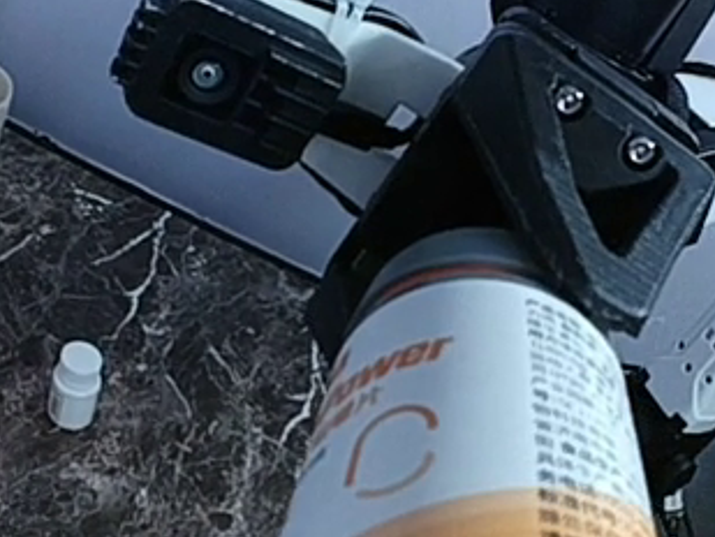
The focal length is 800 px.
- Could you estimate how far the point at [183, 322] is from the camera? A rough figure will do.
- 26 inches
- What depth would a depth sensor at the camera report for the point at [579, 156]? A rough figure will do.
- 7 inches
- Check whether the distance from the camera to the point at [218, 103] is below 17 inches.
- Yes
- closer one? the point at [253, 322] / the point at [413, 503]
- The point at [413, 503]
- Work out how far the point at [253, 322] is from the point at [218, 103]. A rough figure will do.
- 20 inches
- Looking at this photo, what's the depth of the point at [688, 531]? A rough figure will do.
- 26 inches
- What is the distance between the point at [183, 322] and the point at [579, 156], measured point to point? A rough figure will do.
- 20 inches
